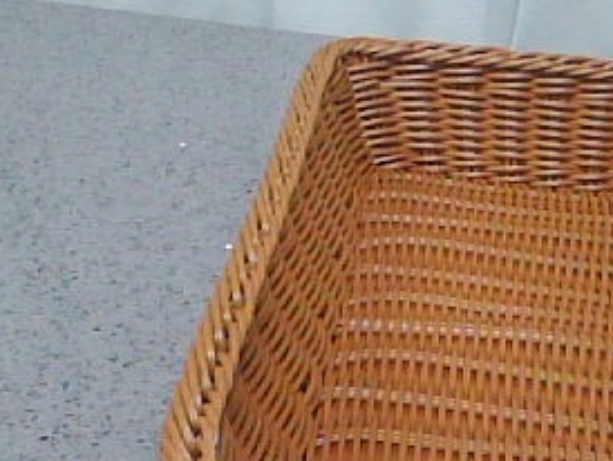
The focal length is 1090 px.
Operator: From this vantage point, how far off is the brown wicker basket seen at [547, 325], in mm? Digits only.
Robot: 441
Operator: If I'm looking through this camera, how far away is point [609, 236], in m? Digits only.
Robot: 0.504
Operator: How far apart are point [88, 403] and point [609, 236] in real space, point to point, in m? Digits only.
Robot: 0.250
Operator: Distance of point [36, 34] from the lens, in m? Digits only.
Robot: 0.699
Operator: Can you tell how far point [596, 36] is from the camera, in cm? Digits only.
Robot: 71.0
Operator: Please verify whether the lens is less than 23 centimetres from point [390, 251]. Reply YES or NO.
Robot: NO
